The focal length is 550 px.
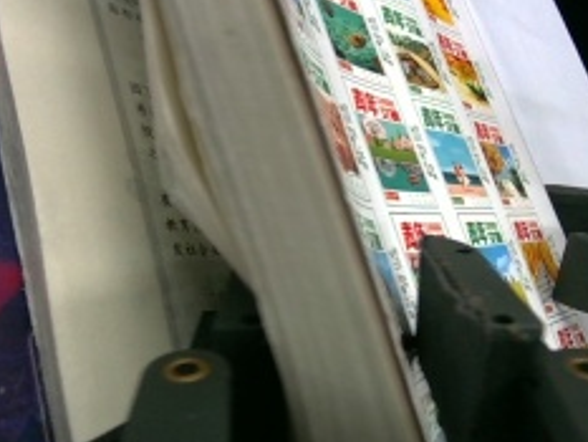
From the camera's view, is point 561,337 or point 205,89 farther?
point 561,337

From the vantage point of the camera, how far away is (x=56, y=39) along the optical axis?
0.309ft

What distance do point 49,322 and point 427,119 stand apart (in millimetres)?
130

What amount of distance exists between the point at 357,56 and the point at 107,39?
8.1cm

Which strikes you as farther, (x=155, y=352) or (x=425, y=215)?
(x=425, y=215)

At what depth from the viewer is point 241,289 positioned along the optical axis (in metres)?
0.088

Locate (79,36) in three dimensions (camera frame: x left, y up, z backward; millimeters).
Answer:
(37, 32, -97)

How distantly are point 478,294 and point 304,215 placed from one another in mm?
27

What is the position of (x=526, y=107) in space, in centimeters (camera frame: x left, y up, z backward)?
(-14.1, 6.9, -33.2)

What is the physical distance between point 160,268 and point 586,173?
14.11 inches

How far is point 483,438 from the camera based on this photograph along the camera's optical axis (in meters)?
0.069

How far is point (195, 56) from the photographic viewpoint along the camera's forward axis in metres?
0.081

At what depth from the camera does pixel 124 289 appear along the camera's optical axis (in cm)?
8.5

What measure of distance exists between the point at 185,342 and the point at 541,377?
5.4cm

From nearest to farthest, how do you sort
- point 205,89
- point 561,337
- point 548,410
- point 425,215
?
1. point 548,410
2. point 205,89
3. point 425,215
4. point 561,337

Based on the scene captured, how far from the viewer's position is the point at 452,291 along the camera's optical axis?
0.259 feet

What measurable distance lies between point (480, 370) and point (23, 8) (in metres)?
0.091

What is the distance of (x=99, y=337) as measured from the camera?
80mm

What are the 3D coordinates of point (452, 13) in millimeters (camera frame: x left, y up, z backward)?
(-64, 83, -220)

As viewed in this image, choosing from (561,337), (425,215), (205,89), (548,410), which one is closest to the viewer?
(548,410)

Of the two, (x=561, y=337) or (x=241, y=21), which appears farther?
(x=561, y=337)

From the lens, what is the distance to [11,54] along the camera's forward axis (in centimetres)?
9.3

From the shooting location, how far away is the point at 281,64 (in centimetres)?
7.8
